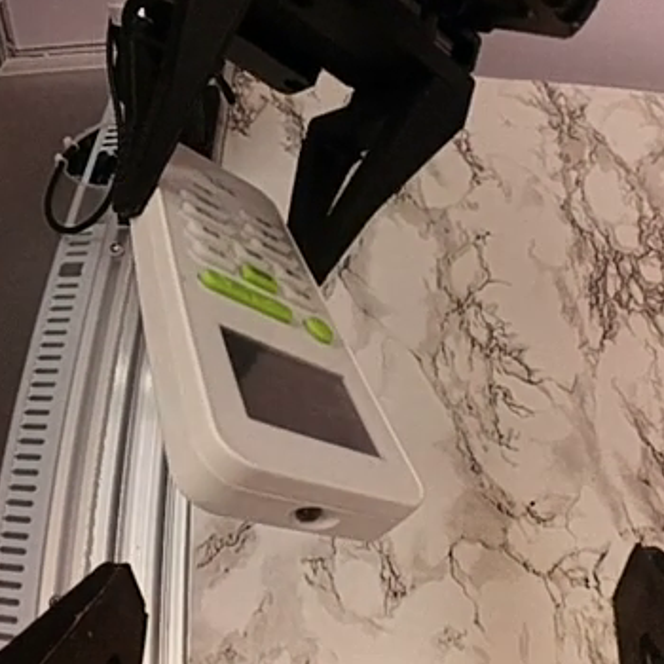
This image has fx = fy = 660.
Is the remote at <279, 439> less than 2.3 cm away from the gripper tips or not? Return JSON.
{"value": false}

